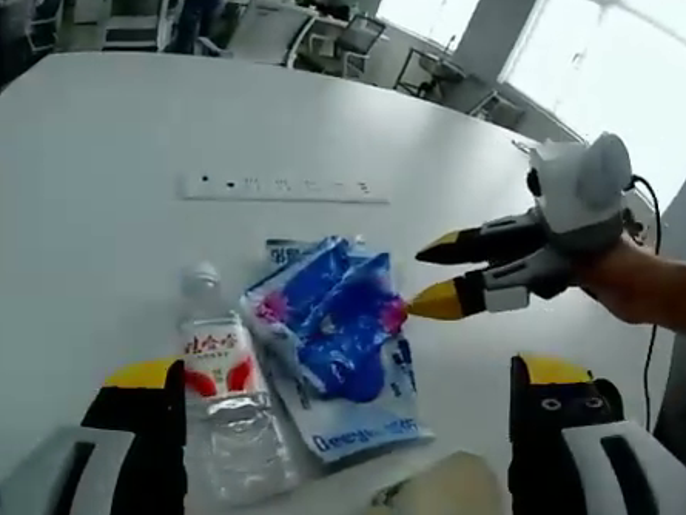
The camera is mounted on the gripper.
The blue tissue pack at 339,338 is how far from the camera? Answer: about 256 mm
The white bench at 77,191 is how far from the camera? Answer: about 273 mm
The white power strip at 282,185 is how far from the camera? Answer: about 411 mm
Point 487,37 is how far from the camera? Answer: about 2168 mm
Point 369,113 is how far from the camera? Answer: about 731 mm
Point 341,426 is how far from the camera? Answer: about 214 mm
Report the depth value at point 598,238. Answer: about 177 mm
